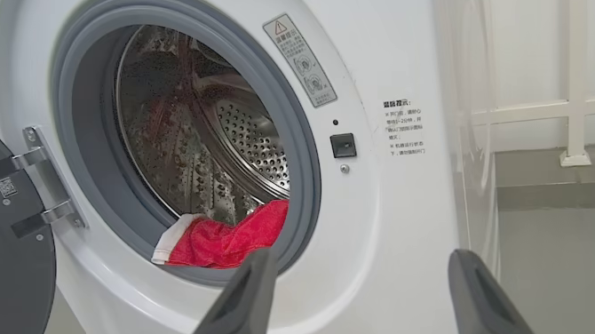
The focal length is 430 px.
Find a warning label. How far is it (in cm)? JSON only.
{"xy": [280, 28], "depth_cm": 34.6}
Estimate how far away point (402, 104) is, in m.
0.322
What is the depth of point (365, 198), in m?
0.386
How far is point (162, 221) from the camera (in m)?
0.553
